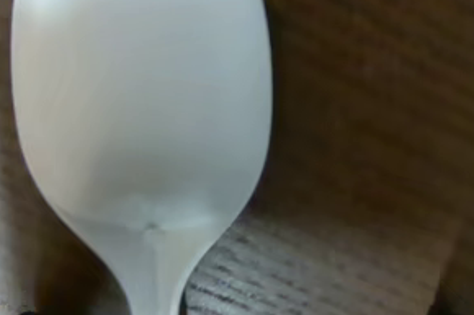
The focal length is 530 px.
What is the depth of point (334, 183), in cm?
8.4
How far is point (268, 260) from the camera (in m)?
0.090
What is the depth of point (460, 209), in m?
0.085
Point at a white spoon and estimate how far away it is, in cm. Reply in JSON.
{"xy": [141, 43], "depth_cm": 7.4}
